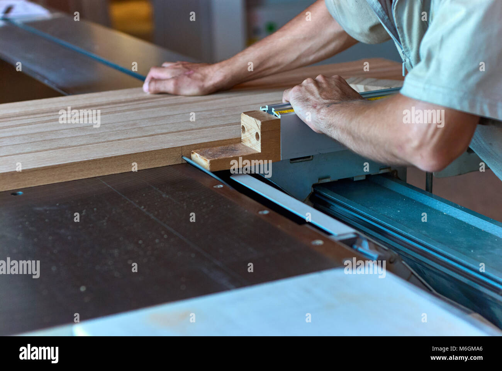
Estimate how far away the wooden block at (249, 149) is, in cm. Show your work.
Edge pixels: (191, 153), (280, 140)
Actual size ≈ 17.2 cm
Apparent size = √((280 - 191)² + (153 - 140)²) = 90 px
Focal length ≈ 580 px
Distance = focal length · actual size / apparent size = 580 · 17.2 / 90 = 110.8 cm
